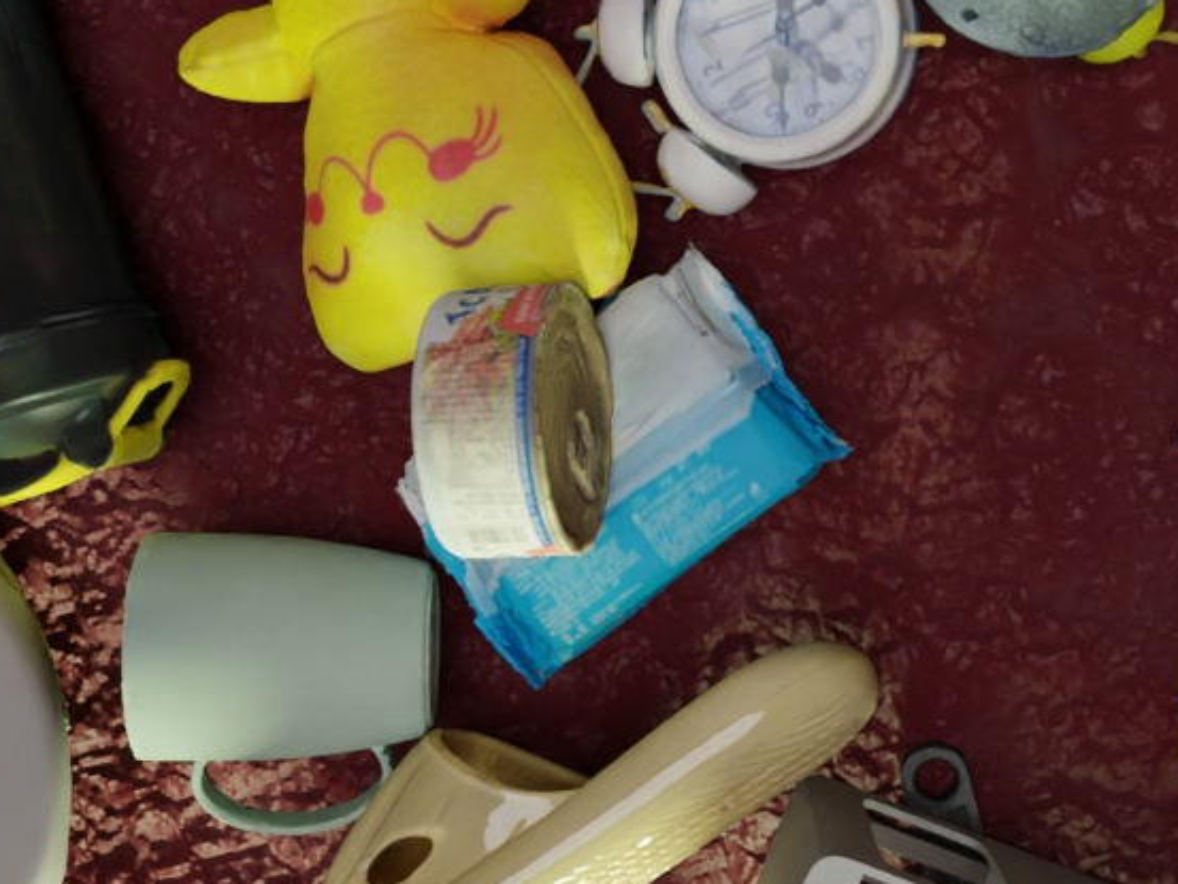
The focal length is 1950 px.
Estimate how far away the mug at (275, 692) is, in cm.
70.5
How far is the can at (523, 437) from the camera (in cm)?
61.1
